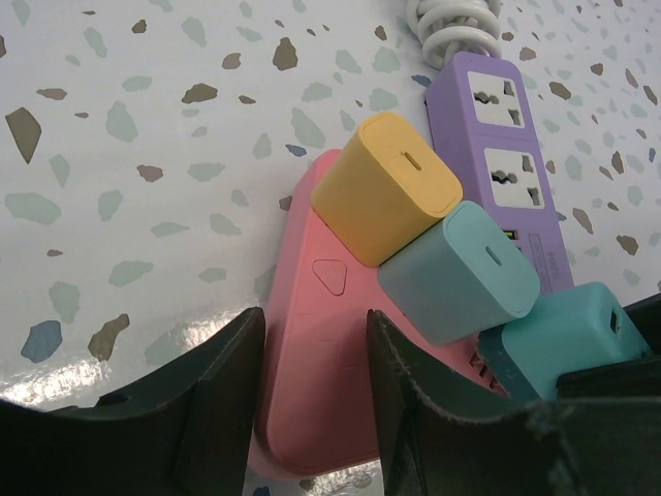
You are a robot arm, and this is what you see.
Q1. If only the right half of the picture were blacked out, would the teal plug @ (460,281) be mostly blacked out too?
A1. Yes.

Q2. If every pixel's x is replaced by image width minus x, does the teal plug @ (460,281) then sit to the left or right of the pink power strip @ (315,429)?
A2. Left.

